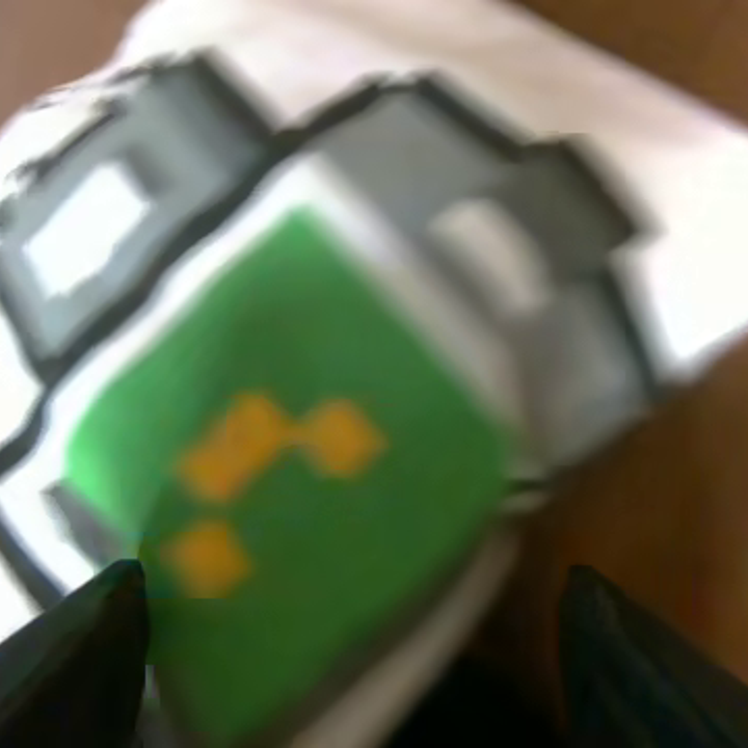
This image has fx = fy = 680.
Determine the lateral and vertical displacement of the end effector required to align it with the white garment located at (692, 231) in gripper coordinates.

4.7 centimeters to the right; 5.0 centimeters up

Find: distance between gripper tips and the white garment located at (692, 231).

approx. 7.2 centimeters

